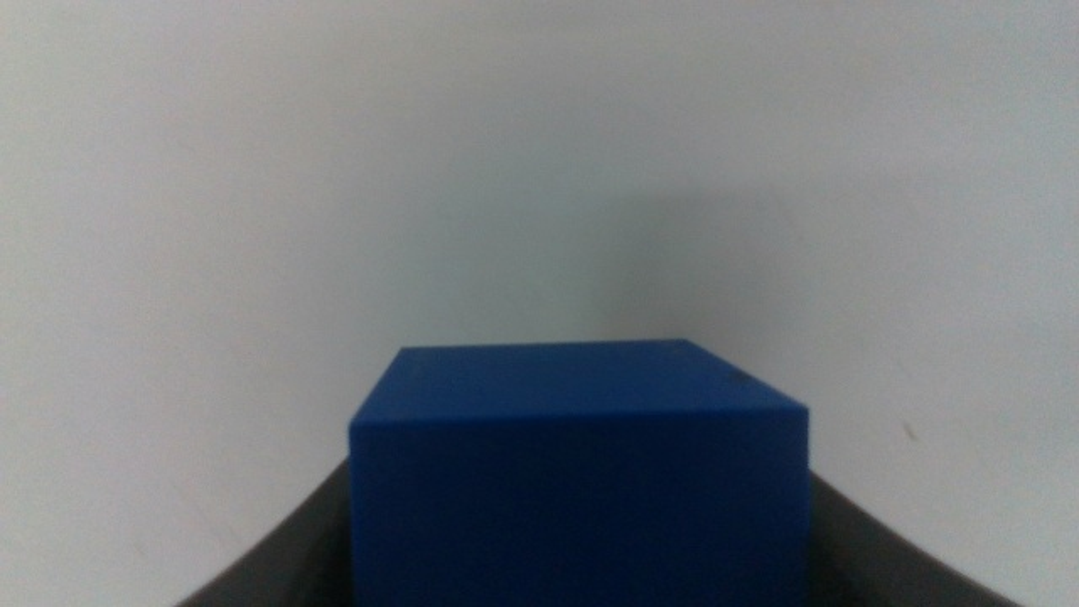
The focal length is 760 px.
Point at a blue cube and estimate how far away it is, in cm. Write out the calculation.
Position in the image: (579, 472)
Edges: (351, 473), (808, 473)
Apparent size = 808 − 351 = 457 px
True size ≈ 5.8 cm
Depth = focal length × true size ÷ apparent size = 760 × 5.8 ÷ 457 = 9.6 cm
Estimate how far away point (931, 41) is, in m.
0.348
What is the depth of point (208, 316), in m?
0.305
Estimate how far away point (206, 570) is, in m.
0.300
